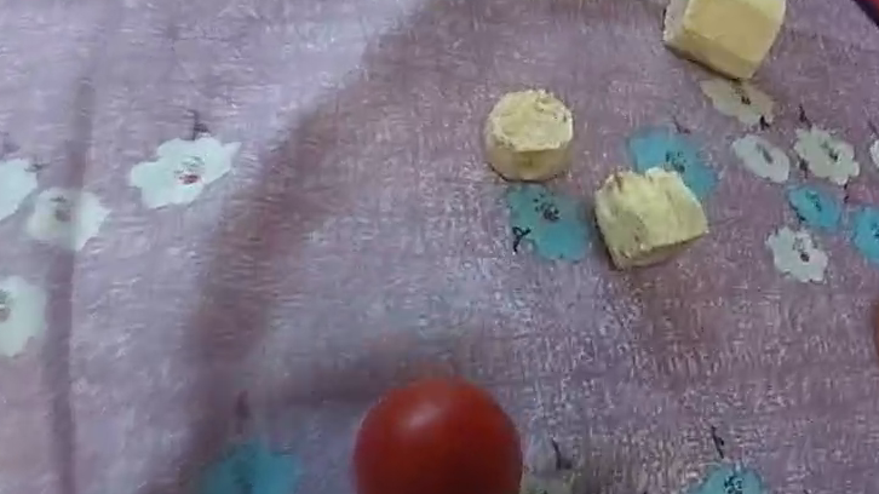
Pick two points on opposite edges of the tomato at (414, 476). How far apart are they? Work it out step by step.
Actual size ≈ 2.9 cm
Edges: (354, 476), (523, 476)
Size in the image = 523 − 354 = 169 px
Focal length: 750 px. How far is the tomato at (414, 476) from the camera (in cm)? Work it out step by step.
Distance from the camera = focal length × actual size ÷ size in the image = 750 × 2.9 ÷ 169 = 12.9 cm
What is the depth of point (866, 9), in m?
0.267
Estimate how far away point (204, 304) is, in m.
0.149
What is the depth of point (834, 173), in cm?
20.6
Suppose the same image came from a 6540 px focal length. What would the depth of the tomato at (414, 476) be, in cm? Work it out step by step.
Distance from the camera = focal length × actual size ÷ size in the image = 6540 × 2.9 ÷ 169 = 112.2 cm
